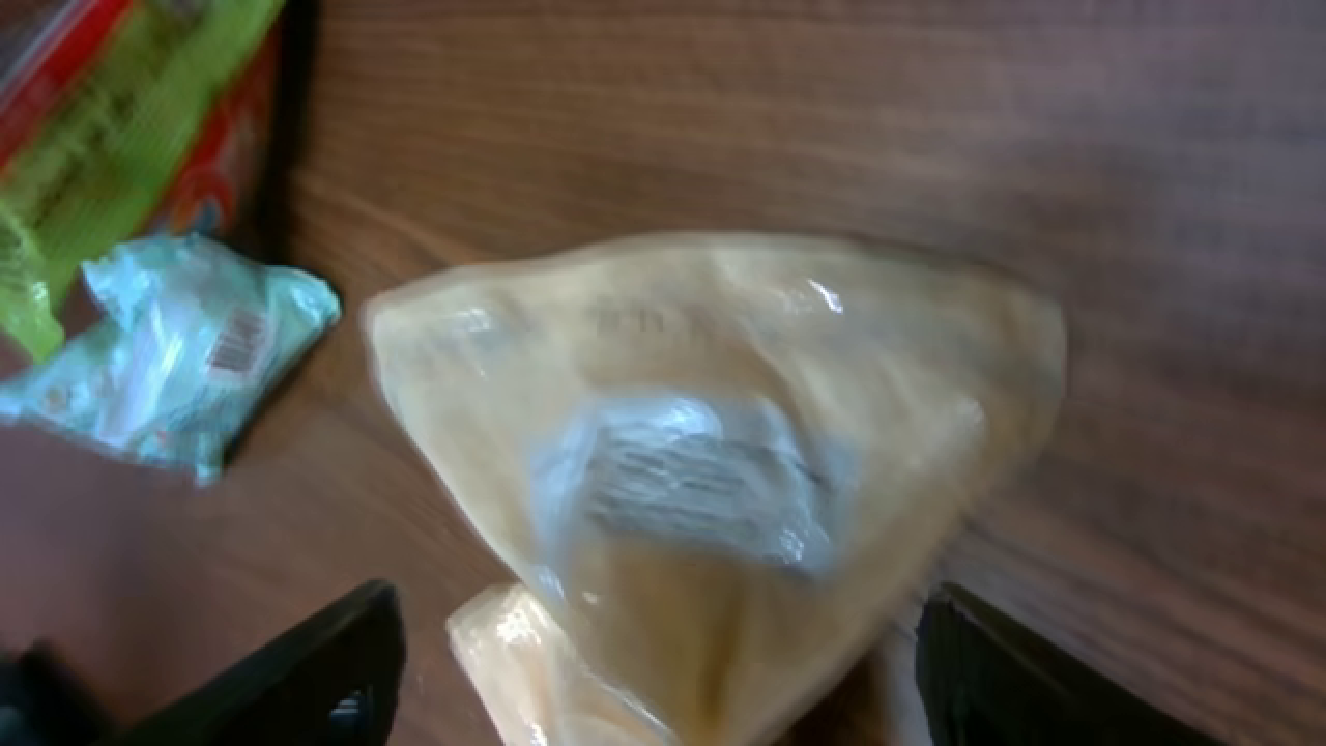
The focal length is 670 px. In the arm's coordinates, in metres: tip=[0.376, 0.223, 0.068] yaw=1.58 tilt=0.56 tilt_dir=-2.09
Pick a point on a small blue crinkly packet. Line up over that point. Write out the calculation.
Small blue crinkly packet: pixel (150, 390)
Going straight down, the gripper lands at: (766, 514)
Gap right in the image: about -0.216 m
Gap up in the image: about 0.006 m
Image right, in the arm's axes = (cos(yaw), sin(yaw)) = (cos(1.58), sin(1.58)) = (-0.009, 1.000)
Image up, in the arm's axes = (-sin(yaw), cos(yaw)) = (-1.000, -0.009)
Move = gap right * image right + gap up * image up = -0.216 * (-0.009, 1.000) + 0.006 * (-1.000, -0.009) = (-0.004, -0.216) m
Goal = tip + move = (0.376, 0.223) + (-0.004, -0.216) = (0.372, 0.007) m
Distance to move = sqrt((-0.004)^2 + (-0.216)^2) = 0.216 m
Lined up already (within 0.02 m)? 0.216 >= 0.02, so no
